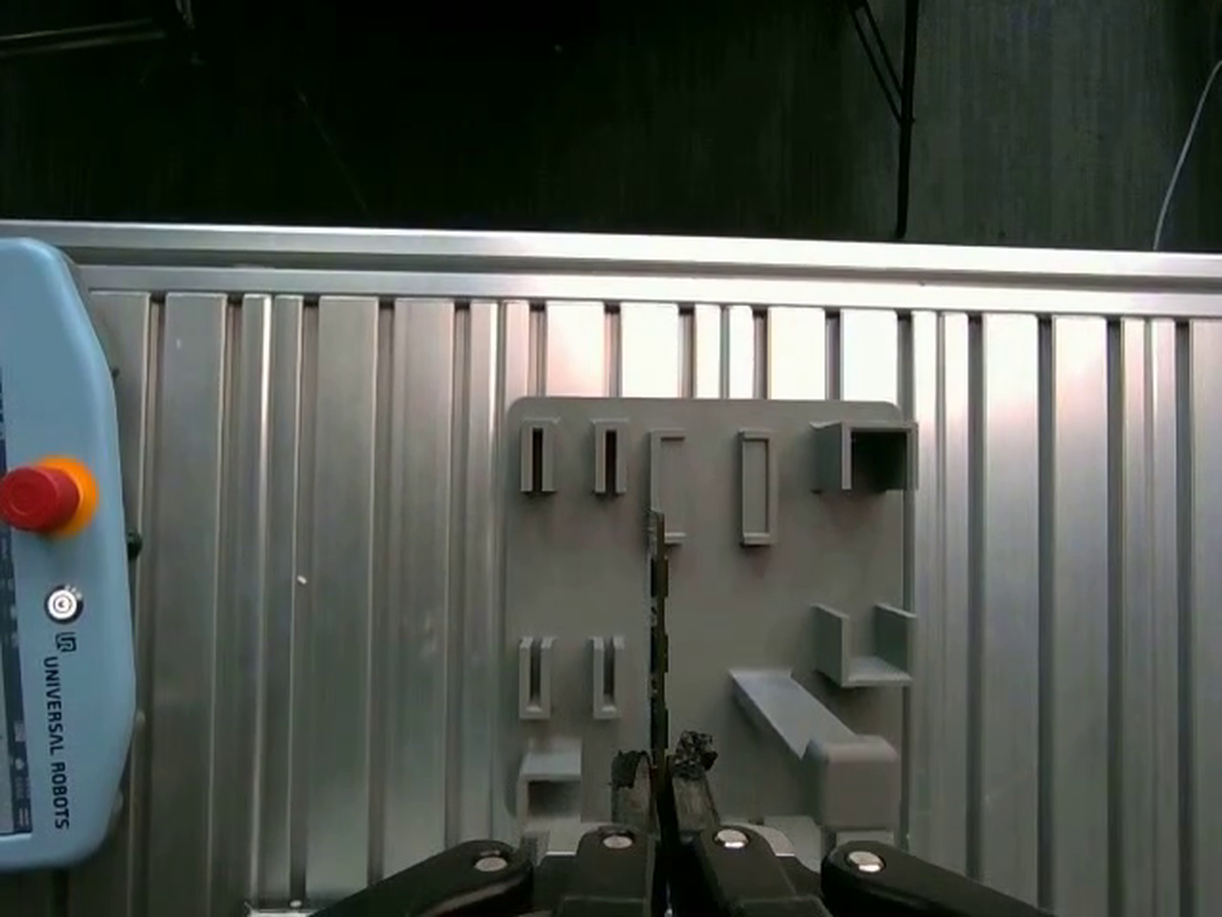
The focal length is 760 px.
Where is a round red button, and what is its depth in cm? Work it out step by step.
Location: (41, 497)
Opposite edges: (40, 467), (40, 532)
Size in the image = 532 − 467 = 65 px
True size ≈ 2.8 cm
Depth = focal length × true size / size in the image = 760 × 2.8 / 65 = 32.7 cm
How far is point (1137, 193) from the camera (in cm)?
128.3
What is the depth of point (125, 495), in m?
0.383
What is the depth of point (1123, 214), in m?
1.279
